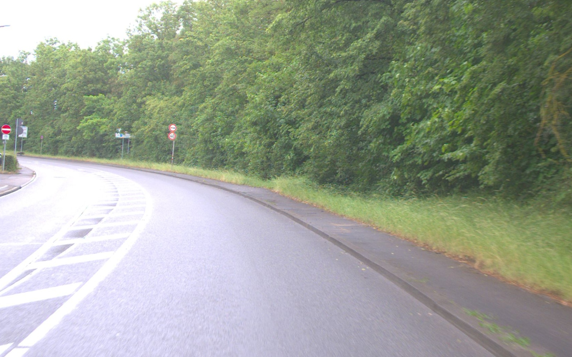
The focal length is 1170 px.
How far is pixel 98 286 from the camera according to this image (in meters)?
13.9

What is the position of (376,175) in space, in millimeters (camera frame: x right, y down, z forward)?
(3227, -92, 41493)

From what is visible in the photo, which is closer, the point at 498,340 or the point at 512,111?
the point at 498,340

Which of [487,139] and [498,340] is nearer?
[498,340]

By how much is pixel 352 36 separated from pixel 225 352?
93.9 ft

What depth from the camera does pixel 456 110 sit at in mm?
29954

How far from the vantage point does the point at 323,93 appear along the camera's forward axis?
134ft

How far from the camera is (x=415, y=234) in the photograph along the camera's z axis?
844 inches

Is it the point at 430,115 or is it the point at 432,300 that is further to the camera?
the point at 430,115

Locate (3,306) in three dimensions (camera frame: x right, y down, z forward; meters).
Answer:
(-2.89, 1.30, 11.91)

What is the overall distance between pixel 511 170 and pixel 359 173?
17766 millimetres

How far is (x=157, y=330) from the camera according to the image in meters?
10.3

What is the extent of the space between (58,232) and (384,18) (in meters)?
16.8

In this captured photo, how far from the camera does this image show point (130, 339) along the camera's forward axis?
9.91 metres

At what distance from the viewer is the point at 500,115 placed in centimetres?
2582

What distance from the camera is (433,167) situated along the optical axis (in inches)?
1351

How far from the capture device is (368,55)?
1437 inches

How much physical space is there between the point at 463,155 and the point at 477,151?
25.5 inches

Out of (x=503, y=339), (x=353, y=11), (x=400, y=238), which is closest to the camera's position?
(x=503, y=339)

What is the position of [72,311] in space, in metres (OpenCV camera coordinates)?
(-2.12, 1.31, 11.57)

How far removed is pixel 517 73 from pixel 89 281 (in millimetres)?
14675

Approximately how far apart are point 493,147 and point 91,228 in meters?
10.4

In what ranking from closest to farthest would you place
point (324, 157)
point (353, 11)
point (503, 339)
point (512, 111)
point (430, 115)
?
point (503, 339)
point (512, 111)
point (430, 115)
point (353, 11)
point (324, 157)
